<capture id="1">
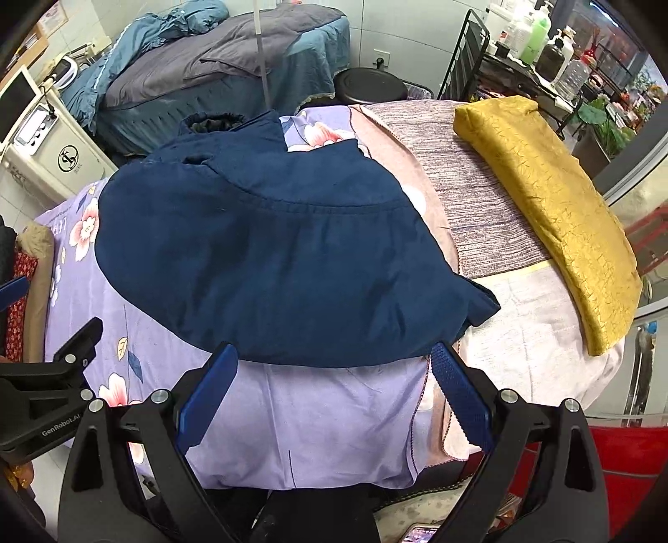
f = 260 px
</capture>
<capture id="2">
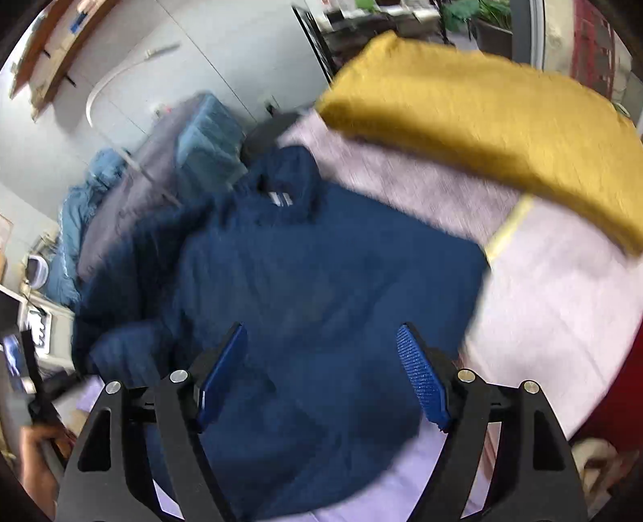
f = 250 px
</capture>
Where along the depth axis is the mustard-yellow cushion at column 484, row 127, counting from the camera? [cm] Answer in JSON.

{"answer_cm": 22.1}

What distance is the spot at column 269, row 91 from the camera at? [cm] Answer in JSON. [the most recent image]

{"answer_cm": 104.6}

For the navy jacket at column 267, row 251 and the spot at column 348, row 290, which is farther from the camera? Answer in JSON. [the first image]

{"answer": "spot at column 348, row 290"}

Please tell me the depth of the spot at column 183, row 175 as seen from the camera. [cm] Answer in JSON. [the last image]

{"answer_cm": 71.0}

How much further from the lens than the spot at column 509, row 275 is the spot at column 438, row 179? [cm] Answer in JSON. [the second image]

{"answer_cm": 7.3}

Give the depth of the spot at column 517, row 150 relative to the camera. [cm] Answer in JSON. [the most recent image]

{"answer_cm": 20.0}

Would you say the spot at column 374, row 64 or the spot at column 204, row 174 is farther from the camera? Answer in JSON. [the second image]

{"answer": "spot at column 204, row 174"}

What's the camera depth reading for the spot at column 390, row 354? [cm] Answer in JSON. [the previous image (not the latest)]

{"answer_cm": 25.8}

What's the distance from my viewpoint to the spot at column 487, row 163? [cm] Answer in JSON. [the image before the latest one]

{"answer_cm": 37.6}

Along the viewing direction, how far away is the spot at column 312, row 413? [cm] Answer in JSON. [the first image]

{"answer_cm": 31.6}

